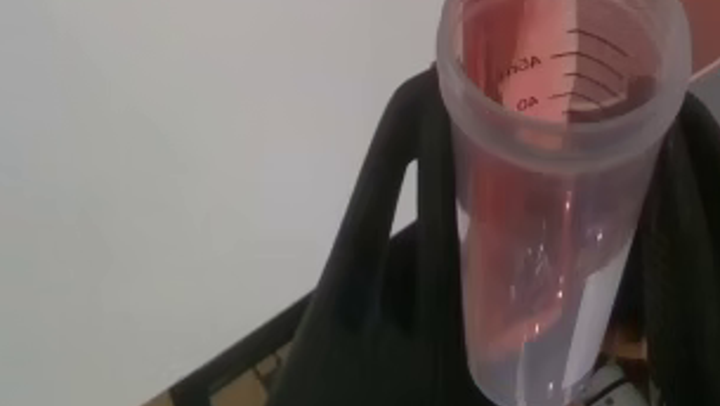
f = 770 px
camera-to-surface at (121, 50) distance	24.7 centimeters
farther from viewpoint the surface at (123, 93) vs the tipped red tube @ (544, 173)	the surface at (123, 93)
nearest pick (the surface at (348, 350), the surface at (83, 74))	the surface at (348, 350)
